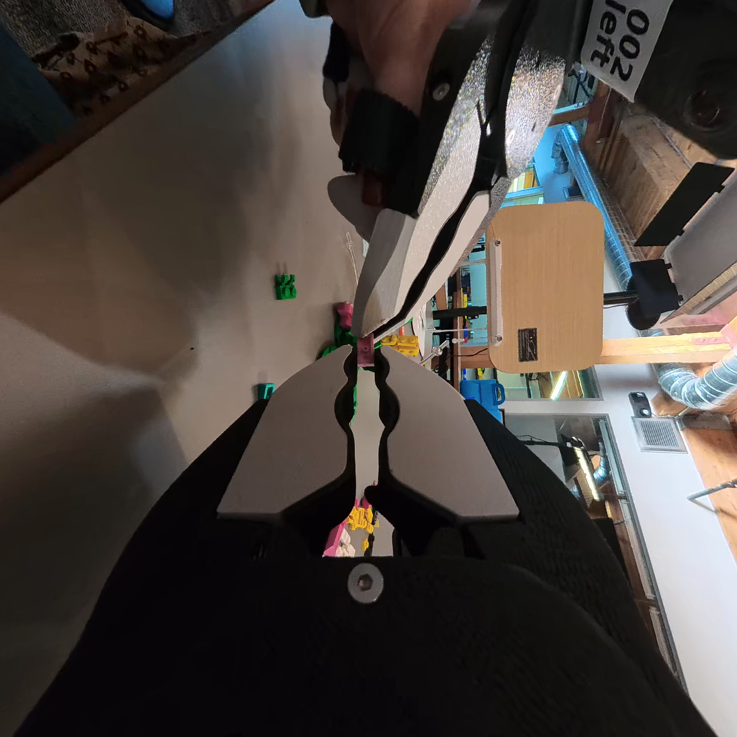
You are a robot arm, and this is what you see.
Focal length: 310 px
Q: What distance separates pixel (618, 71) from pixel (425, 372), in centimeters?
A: That's roughly 14.4 centimeters.
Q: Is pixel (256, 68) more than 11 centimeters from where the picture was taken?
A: yep
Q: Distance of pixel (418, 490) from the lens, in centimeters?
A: Estimated at 6.9 centimeters.
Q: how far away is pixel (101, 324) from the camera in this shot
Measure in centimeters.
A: Somewhere near 9.0 centimeters.
